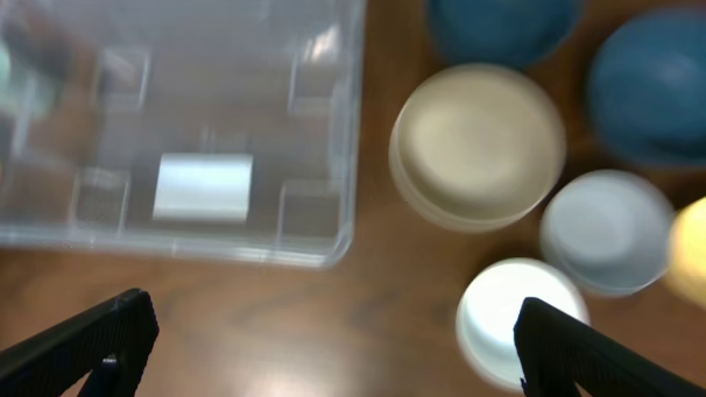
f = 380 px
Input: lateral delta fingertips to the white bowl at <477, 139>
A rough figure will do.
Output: 17 centimeters right
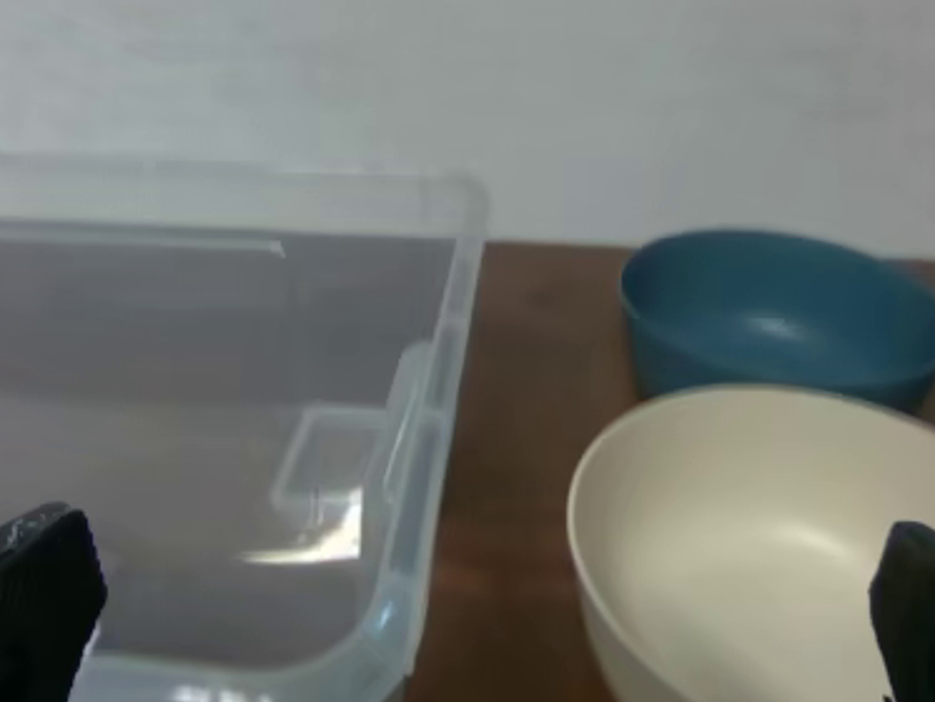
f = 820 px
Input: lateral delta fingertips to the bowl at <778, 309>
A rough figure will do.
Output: 18 centimeters right
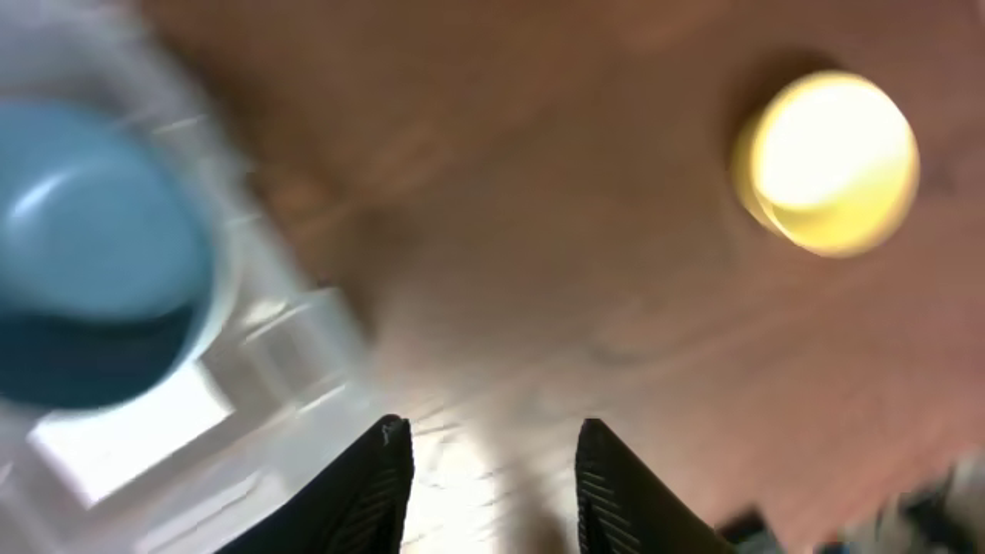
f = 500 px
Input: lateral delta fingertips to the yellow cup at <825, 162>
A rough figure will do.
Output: 26 centimeters right
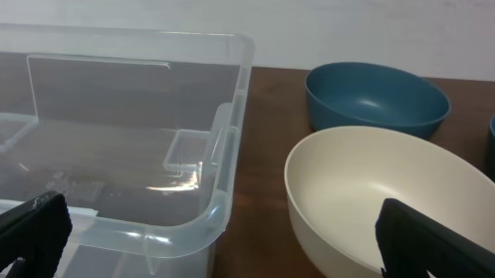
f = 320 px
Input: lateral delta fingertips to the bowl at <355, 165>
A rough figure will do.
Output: 14 centimeters right
